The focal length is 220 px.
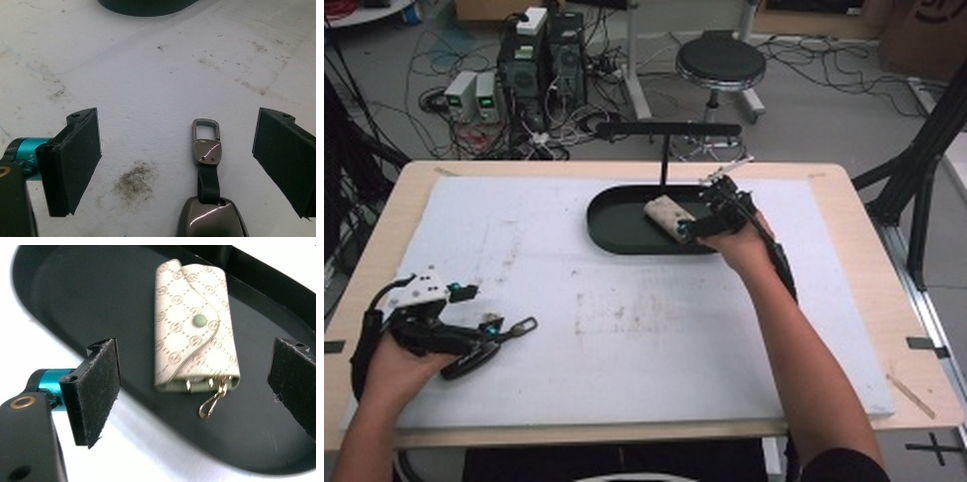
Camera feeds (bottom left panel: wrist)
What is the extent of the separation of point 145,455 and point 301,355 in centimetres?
11.8

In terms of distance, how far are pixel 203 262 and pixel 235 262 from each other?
0.03m

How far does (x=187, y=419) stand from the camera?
158mm

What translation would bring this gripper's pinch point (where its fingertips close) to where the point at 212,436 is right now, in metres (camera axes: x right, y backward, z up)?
(0.021, -0.041, -0.047)

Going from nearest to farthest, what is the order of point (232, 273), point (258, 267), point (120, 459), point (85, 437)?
1. point (85, 437)
2. point (120, 459)
3. point (258, 267)
4. point (232, 273)

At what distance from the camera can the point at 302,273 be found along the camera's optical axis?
221 millimetres

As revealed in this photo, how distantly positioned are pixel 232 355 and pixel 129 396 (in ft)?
0.27

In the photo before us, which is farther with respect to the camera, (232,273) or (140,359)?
(232,273)

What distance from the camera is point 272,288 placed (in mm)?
182

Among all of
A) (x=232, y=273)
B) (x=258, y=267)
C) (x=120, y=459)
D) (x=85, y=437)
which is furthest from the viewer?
(x=232, y=273)

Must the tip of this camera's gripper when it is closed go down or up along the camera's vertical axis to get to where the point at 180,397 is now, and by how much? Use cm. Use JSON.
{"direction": "down", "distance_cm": 2.0}

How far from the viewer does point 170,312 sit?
0.523ft

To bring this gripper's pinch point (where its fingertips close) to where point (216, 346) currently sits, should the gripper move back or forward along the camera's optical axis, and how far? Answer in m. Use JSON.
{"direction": "forward", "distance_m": 0.036}

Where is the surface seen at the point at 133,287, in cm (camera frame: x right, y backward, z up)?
(-2.2, -20.6, 7.2)

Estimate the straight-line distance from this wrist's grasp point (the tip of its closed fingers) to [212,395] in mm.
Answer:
60

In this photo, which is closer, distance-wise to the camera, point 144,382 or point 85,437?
point 85,437

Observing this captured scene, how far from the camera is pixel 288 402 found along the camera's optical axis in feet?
0.30

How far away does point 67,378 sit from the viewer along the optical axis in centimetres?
7.3

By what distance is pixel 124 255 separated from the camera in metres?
0.22

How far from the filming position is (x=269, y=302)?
0.623ft

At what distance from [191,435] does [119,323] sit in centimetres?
11.2

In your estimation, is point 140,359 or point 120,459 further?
point 140,359

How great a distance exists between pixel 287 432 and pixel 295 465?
0.02 meters

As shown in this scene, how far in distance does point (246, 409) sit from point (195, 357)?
5.8cm

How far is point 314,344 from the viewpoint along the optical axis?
6.83 inches

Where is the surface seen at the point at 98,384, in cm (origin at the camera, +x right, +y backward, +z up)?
(-2.3, -8.5, -0.8)

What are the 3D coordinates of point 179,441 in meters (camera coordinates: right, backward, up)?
(0.016, -0.154, -0.057)
